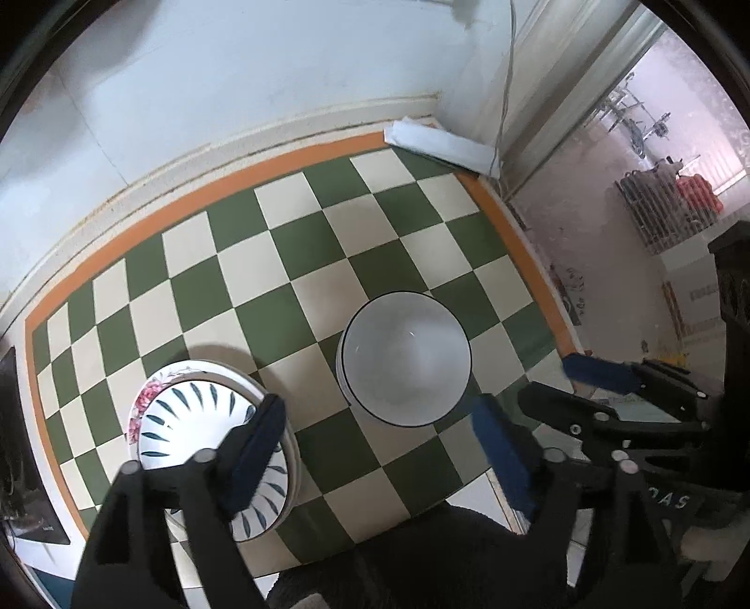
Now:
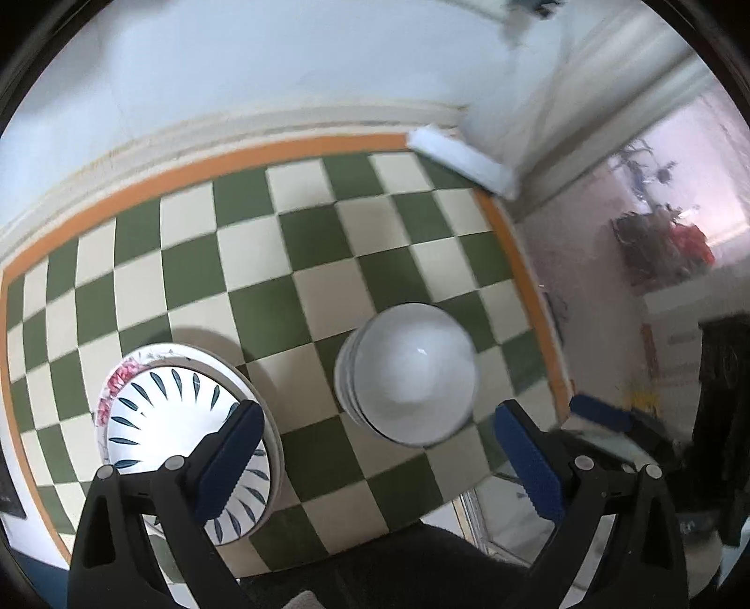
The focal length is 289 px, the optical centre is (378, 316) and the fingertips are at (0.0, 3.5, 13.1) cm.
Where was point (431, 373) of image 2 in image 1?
[423, 358]
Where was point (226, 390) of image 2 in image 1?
[241, 396]
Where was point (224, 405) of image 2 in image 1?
[240, 410]
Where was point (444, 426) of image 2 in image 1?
[444, 408]
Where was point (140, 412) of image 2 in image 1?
[167, 425]
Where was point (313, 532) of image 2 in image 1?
[337, 523]
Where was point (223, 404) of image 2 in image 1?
[240, 409]
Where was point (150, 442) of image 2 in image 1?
[179, 451]
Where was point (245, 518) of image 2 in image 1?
[270, 513]
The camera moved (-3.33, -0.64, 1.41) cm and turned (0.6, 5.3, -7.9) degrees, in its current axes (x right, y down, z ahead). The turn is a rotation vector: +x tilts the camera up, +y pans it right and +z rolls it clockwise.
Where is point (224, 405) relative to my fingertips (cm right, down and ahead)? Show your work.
Match in image 1: (240, 410)
Lens distortion: large, but it mostly cancels out here
Without the rotation = (240, 410) rotated by (-0.6, -5.3, 7.9) degrees = (192, 396)
Disparity in x = 192 − 224 = -32 px
Pixels from centre = 192 − 378 = -186 px
Depth = (focal length × move right − pixels from centre × move ahead) ÷ disparity = (289 × (-3.33) − (-186) × 1.41) ÷ (-32) = (-962.37 − (-262.26)) ÷ (-32) = -700.11 ÷ (-32) = 21.9 cm
Right of the camera ≈ -13.5 cm
Down from the camera ≈ 7.8 cm
From the fingertips = (right, down, depth) − fingertips = (-13.5, 7.8, 21.9) − (0.0, 3.5, 13.1) = (-13.5, 4.3, 8.8) cm
Between the fingers? no
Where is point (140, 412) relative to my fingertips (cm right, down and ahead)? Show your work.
Match in image 1: (167, 425)
Lens distortion: too large to triangulate
Estimated depth ≈ 20.1 cm
Right of the camera ≈ -23.5 cm
Down from the camera ≈ 9.4 cm
From the fingertips = (right, down, depth) − fingertips = (-23.5, 9.4, 20.1) − (0.0, 3.5, 13.1) = (-23.5, 5.9, 7.0) cm
Between the fingers? no
